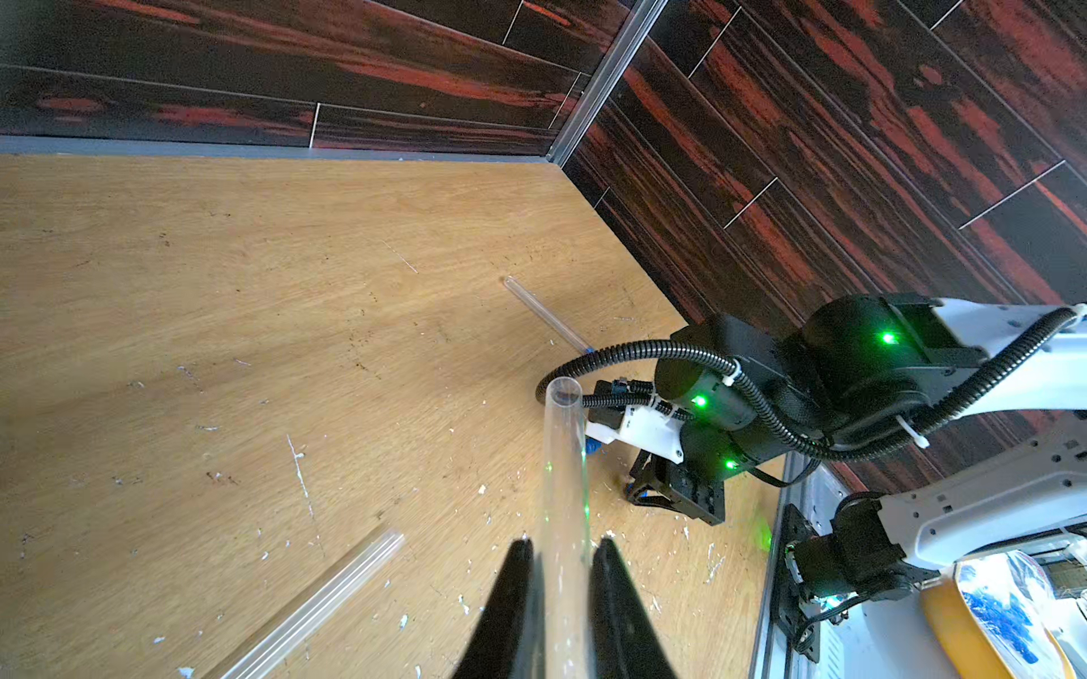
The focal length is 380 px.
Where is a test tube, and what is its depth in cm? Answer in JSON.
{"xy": [564, 559], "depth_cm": 8.3}
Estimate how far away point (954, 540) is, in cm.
37.7
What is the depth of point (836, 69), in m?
0.570
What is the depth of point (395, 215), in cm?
45.8
